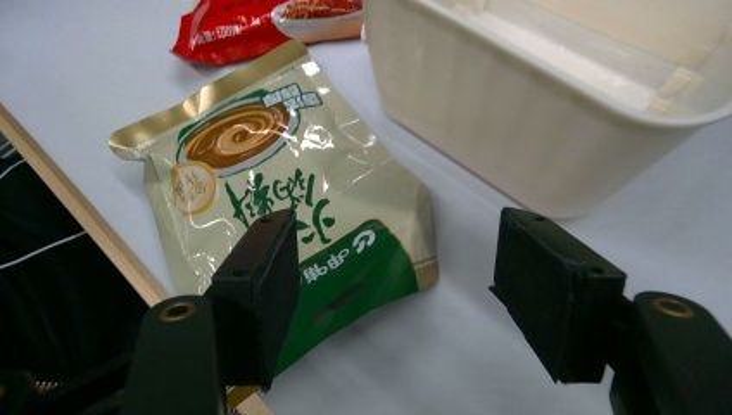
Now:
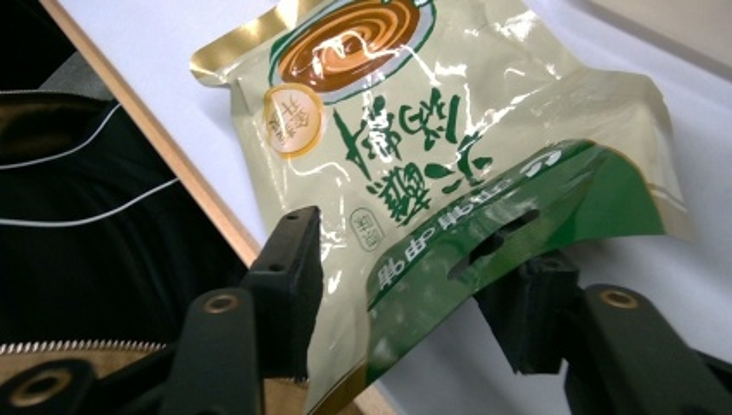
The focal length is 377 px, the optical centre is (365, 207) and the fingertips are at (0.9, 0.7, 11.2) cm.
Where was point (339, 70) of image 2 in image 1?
[230, 153]
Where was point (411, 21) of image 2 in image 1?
[283, 122]
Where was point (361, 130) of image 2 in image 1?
[245, 196]
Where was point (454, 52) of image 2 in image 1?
[312, 145]
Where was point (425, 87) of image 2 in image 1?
[291, 168]
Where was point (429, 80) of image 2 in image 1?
[294, 163]
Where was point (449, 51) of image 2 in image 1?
[308, 144]
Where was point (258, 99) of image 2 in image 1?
[166, 171]
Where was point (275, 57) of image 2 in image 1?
[181, 141]
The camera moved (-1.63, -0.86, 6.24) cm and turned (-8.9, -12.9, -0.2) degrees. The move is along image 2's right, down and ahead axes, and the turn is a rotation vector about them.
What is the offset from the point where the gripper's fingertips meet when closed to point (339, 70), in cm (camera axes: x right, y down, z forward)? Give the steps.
Same point in image 1: (230, 153)
Lens distortion: small
Without the rotation = (230, 153) rotated by (8.9, 12.9, 0.2) degrees = (318, 95)
Disparity in y = 95 - 70 = 25 px
Pixels from centre = 95 - 207 = -112 px
Depth = (focal length × move down - pixels from centre × move ahead) / disparity = (377 × (-0.86) - (-112) × 6.24) / 25 = (-324.22 - (-698.88)) / 25 = 374.66 / 25 = 15.0 cm
Right of the camera = (x - centre x) × depth / focal length = (339 - 365) × 15.0 / 377 = -1.0 cm
Down from the camera = (y - centre y) × depth / focal length = (70 - 207) × 15.0 / 377 = -5.5 cm
Offset = (right, down, depth) - fingertips = (-1.0, -5.5, 15.0) - (0.9, 0.7, 11.2) = (-1.9, -6.2, 3.8) cm
Between the fingers? no
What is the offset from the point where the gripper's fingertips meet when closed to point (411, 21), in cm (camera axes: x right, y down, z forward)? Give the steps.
Same point in image 1: (283, 122)
Lens distortion: small
Without the rotation = (283, 122) rotated by (8.9, 12.9, 0.2) degrees = (368, 60)
Disparity in x = 368 - 411 = -43 px
Pixels from centre = 368 - 365 = 3 px
Depth = (focal length × move right - pixels from centre × move ahead) / disparity = (377 × (-1.63) - 3 × 6.24) / (-43) = (-614.51 - 18.72) / (-43) = -633.23 / (-43) = 14.7 cm
Right of the camera = (x - centre x) × depth / focal length = (411 - 365) × 14.7 / 377 = 1.8 cm
Down from the camera = (y - centre y) × depth / focal length = (21 - 207) × 14.7 / 377 = -7.3 cm
Offset = (right, down, depth) - fingertips = (1.8, -7.3, 14.7) - (0.9, 0.7, 11.2) = (0.9, -8.0, 3.5) cm
Between the fingers? no
